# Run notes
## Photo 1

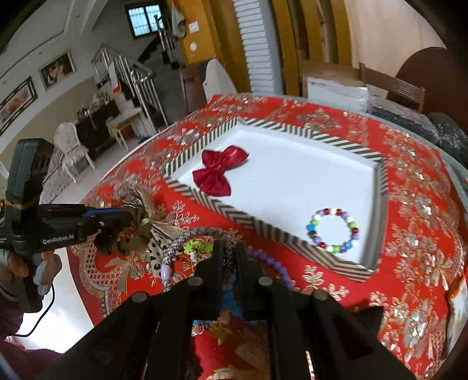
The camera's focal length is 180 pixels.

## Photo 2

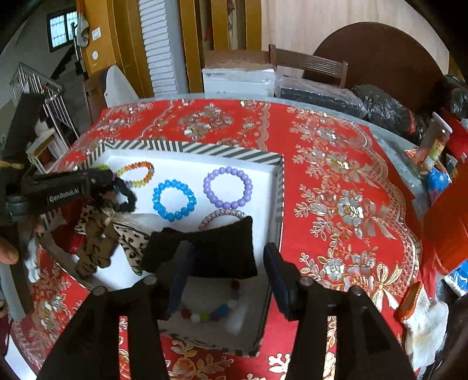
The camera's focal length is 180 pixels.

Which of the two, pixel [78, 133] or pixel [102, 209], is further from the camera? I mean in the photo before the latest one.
pixel [78, 133]
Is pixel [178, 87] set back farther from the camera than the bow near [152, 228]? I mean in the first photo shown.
yes
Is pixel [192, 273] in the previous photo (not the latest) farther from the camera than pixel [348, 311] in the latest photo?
yes
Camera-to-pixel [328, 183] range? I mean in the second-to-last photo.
24.5 cm
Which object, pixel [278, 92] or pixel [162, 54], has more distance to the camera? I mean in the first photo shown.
pixel [162, 54]
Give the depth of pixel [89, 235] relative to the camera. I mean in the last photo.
16.6 cm
